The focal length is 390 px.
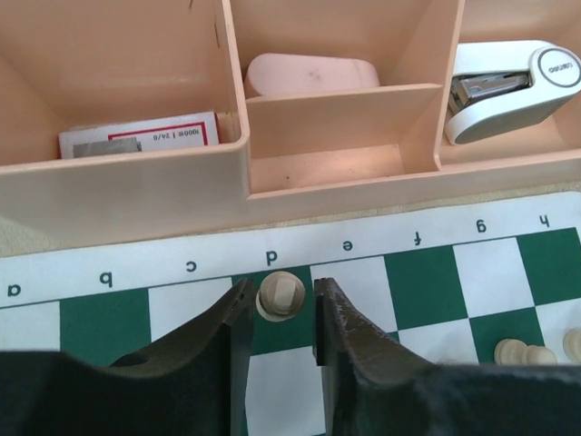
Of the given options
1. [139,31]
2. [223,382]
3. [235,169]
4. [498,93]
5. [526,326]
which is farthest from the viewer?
[526,326]

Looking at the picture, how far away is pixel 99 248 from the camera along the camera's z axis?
0.590 feet

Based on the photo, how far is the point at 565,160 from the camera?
0.167m

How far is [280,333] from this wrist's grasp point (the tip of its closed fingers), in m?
0.038

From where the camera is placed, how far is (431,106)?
0.156 meters

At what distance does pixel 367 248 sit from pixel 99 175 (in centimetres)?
12.4

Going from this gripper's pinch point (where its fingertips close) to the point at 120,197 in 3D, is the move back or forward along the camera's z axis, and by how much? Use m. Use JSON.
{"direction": "back", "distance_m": 0.020}

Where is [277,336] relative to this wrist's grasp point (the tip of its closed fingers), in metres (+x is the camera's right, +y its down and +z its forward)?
(-0.006, 0.027, 0.028)

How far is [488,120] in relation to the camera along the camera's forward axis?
0.161 m

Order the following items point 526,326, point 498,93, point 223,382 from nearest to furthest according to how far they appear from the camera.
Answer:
point 223,382, point 498,93, point 526,326

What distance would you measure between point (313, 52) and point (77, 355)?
162 mm

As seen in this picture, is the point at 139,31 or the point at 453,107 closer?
the point at 139,31

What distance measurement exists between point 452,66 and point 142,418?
0.147 metres

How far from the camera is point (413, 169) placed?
7.10 inches

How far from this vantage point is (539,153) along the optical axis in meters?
0.182

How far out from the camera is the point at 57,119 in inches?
6.98

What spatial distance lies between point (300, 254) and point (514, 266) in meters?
0.111

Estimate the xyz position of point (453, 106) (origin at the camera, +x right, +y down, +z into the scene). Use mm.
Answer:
(74, -51, 174)

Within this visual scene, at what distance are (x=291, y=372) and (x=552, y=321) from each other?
5.24 inches

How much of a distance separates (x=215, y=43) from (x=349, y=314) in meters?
0.112

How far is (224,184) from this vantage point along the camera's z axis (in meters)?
0.131

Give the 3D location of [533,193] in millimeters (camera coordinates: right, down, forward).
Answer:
(134, -14, 208)

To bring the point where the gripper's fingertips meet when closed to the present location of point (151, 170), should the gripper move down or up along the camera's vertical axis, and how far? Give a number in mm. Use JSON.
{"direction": "up", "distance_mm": 40}

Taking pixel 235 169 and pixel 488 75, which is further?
pixel 488 75

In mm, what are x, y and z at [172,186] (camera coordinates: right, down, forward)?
(-37, -10, 125)

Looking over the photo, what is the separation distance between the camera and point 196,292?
178mm
